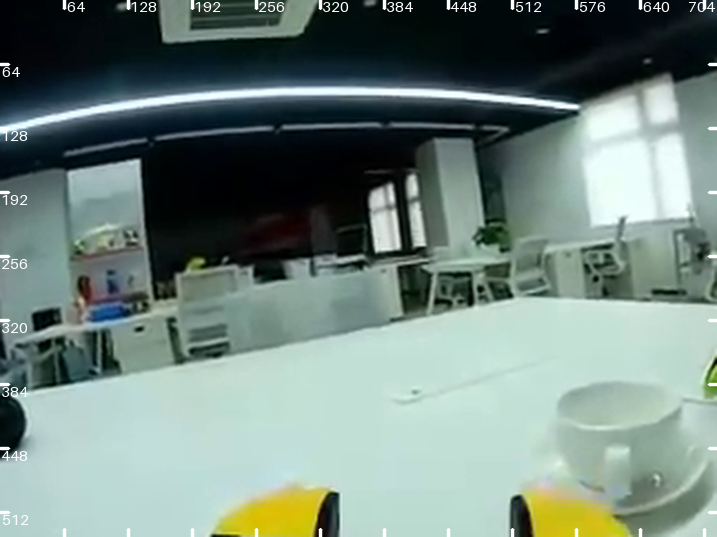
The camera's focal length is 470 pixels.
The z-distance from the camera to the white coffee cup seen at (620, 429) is 0.25 metres.
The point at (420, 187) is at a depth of 6.28 metres.
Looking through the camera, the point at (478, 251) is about 4.92 metres away.
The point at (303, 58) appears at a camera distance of 3.47 metres.
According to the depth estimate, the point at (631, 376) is 0.53 metres from the camera.
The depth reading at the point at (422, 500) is 0.35 metres.
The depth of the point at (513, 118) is 5.83 metres.
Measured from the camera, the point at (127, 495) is 0.40 metres away.
